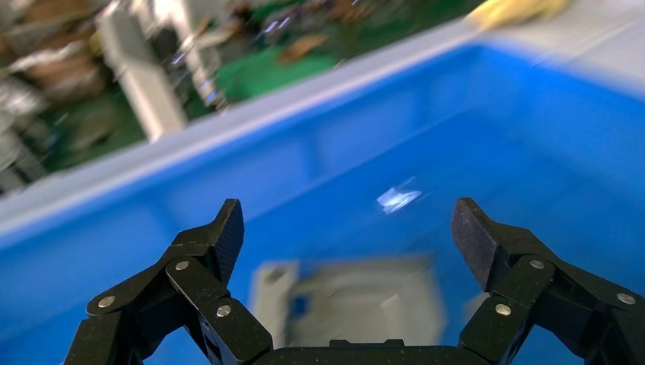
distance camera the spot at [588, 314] 3.7 in
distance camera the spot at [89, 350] 3.2 in
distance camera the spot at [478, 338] 3.1 in
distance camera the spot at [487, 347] 3.0 in
